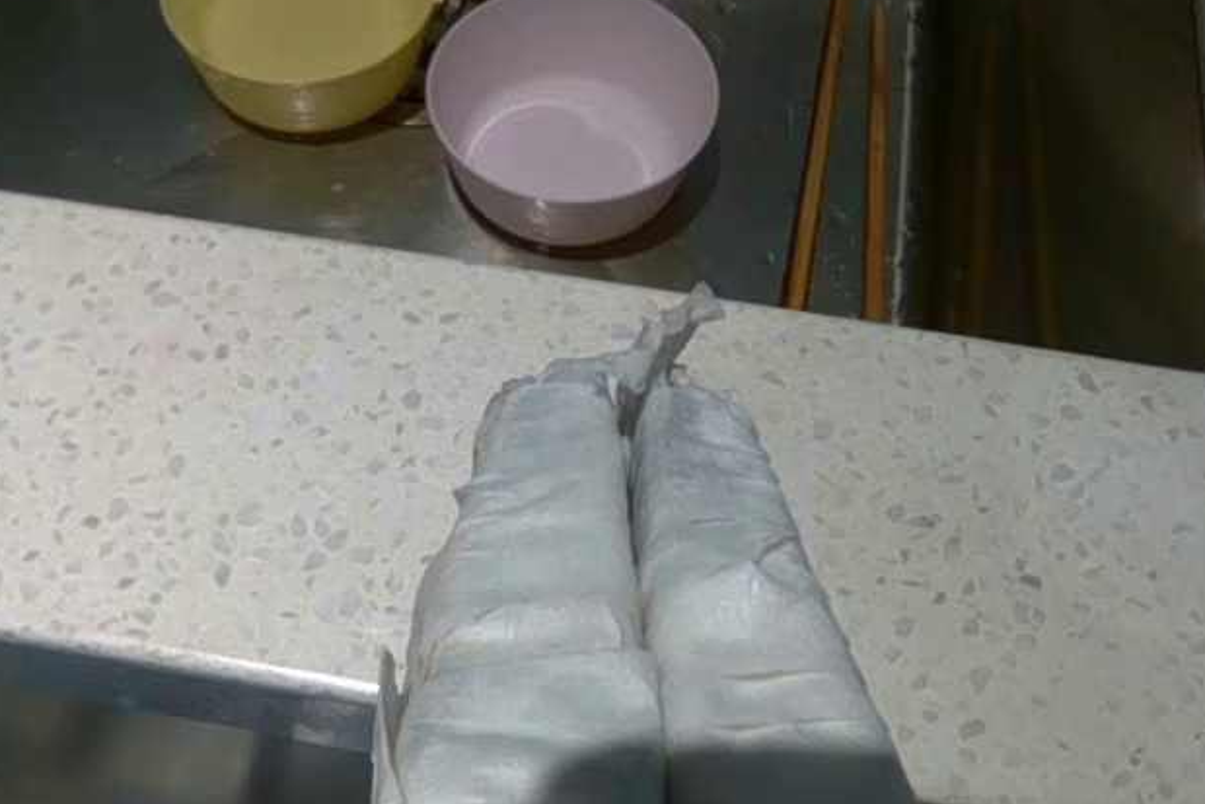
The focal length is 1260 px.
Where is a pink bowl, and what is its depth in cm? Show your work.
Position in the image: (569, 76)
Edge pixels: (431, 114), (717, 114)
Apparent span = 717 - 431 = 286 px
Actual span: about 12.1 cm
Distance = focal length * actual span / apparent span = 1260 * 12.1 / 286 = 53.3 cm
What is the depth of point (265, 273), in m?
0.274
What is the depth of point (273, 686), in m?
0.235
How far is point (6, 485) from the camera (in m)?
0.252
